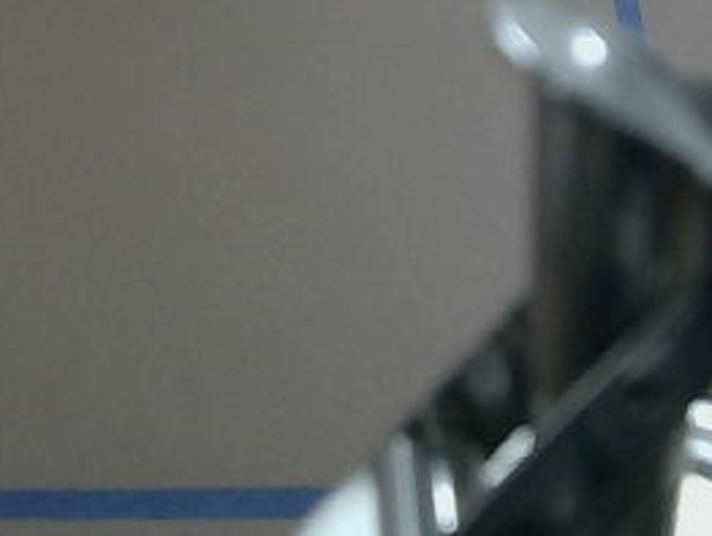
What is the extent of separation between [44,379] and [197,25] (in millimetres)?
204

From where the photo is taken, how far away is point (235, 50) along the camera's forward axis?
504mm

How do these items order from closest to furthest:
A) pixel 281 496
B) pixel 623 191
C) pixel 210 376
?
pixel 623 191
pixel 281 496
pixel 210 376

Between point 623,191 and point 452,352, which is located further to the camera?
point 452,352

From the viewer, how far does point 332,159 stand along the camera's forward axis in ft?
1.447

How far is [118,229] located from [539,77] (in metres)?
0.283

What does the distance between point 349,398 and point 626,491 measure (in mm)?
187

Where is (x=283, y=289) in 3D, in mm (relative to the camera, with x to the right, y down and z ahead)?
(-22, 7, 389)

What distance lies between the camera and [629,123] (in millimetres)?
149

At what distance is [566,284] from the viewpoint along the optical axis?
0.538 ft

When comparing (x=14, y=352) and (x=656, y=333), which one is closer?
(x=656, y=333)

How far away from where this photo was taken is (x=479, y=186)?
423mm

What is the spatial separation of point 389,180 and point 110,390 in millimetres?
123

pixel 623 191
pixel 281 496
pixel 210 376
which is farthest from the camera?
pixel 210 376

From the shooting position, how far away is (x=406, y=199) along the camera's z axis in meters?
0.420

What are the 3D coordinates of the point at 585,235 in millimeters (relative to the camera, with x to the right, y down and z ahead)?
(29, -4, 159)

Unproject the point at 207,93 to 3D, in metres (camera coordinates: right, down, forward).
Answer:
(-0.056, -0.066, 0.480)

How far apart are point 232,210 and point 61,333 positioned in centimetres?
7.2

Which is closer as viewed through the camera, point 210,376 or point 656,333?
point 656,333

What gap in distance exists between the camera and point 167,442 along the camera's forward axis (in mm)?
344

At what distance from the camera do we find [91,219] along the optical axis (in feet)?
1.391

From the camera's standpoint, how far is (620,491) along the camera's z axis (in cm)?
16.8

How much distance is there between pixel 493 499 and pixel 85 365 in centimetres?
22.0
